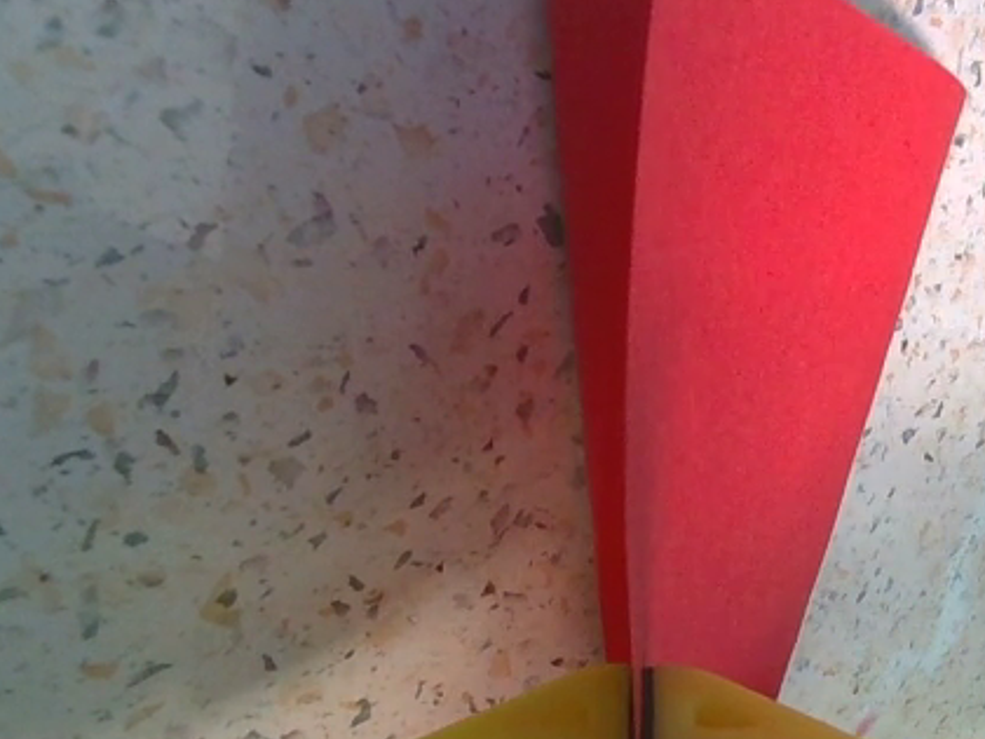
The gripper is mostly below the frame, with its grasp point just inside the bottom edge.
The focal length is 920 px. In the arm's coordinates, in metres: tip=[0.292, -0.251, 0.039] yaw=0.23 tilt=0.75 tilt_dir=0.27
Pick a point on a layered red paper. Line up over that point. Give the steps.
Layered red paper: at (753, 134)
Going straight down, the gripper lands at: (482, 579)
Offset right in the image ≈ 0.041 m
Offset up in the image ≈ 0.049 m
Image right, in the arm's axes = (cos(yaw), sin(yaw)) = (cos(0.23), sin(0.23)) = (0.974, 0.228)
Image up, in the arm's axes = (-sin(yaw), cos(yaw)) = (-0.228, 0.974)
Move = offset right * image right + offset up * image up = 0.041 * (0.974, 0.228) + 0.049 * (-0.228, 0.974) = (0.029, 0.057) m
Target = tip + move = (0.292, -0.251) + (0.029, 0.057) = (0.321, -0.194) m
Distance to move = sqrt(0.029^2 + 0.057^2) = 0.064 m
Lined up before moving (within 0.02 m)? 0.064 >= 0.02, so no
